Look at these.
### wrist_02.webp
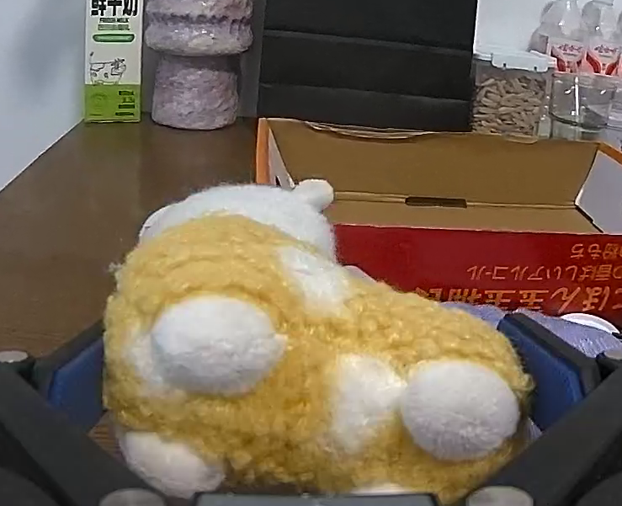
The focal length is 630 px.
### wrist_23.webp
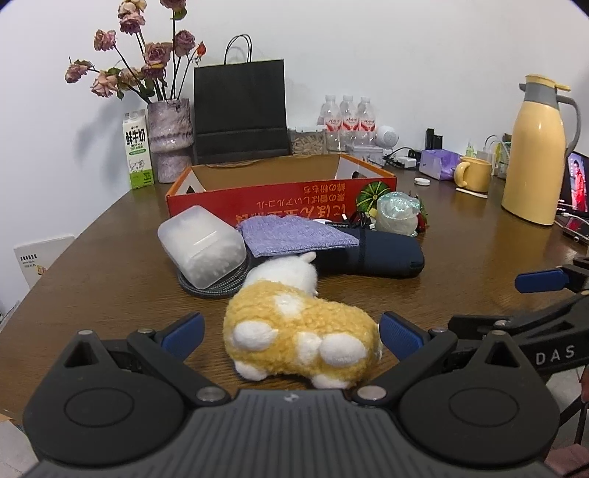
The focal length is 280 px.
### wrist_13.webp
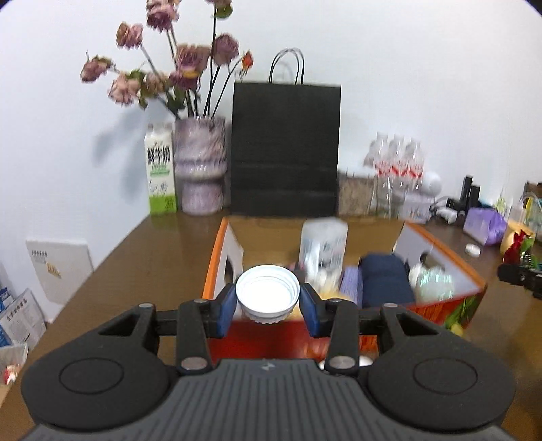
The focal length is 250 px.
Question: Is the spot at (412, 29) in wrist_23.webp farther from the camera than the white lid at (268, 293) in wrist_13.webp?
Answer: yes

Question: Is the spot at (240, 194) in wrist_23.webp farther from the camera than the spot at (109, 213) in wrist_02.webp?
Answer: no

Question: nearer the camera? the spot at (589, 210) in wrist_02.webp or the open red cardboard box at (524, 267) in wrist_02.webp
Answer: the open red cardboard box at (524, 267) in wrist_02.webp

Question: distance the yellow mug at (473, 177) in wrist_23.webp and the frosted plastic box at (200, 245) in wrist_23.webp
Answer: 26.6 in

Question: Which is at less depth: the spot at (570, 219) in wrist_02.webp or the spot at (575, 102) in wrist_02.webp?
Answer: the spot at (570, 219) in wrist_02.webp

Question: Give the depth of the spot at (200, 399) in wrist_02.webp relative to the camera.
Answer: 4.2 in

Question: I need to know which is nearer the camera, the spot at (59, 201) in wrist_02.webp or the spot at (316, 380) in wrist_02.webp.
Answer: the spot at (316, 380) in wrist_02.webp

